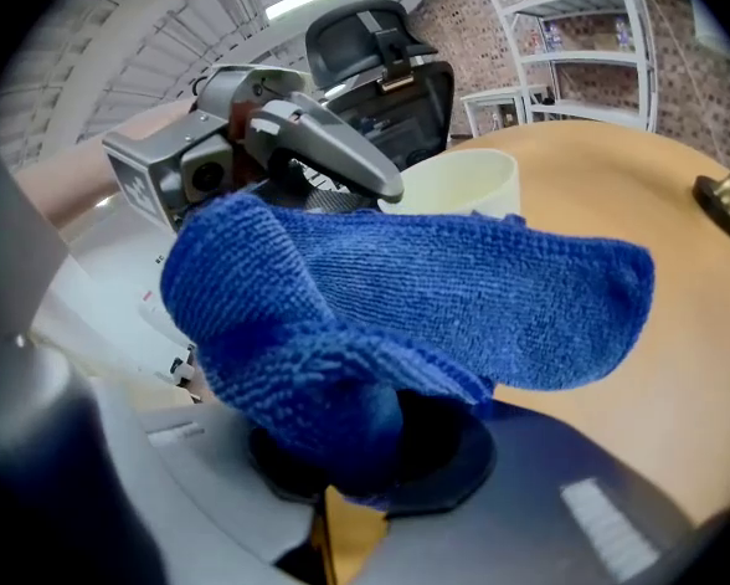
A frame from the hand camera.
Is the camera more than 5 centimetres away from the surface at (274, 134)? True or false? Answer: True.
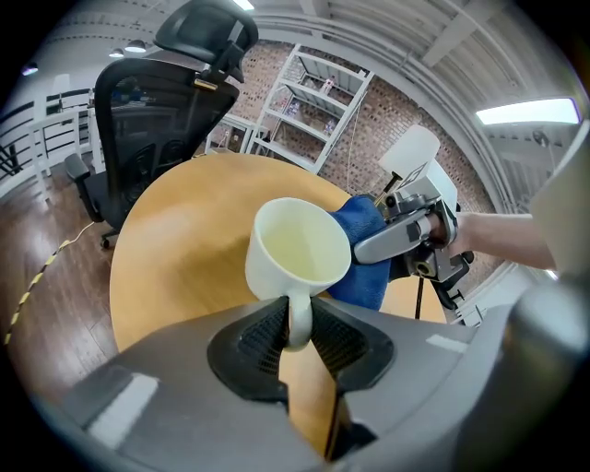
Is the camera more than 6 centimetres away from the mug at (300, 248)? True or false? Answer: True.
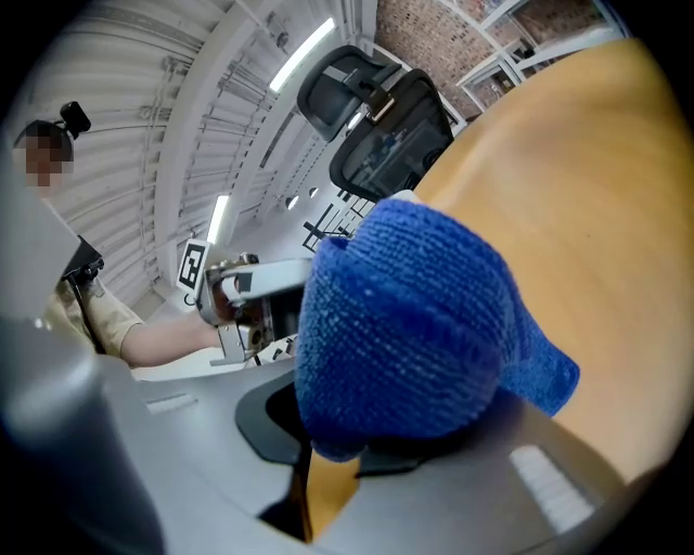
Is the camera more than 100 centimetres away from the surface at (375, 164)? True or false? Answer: False.
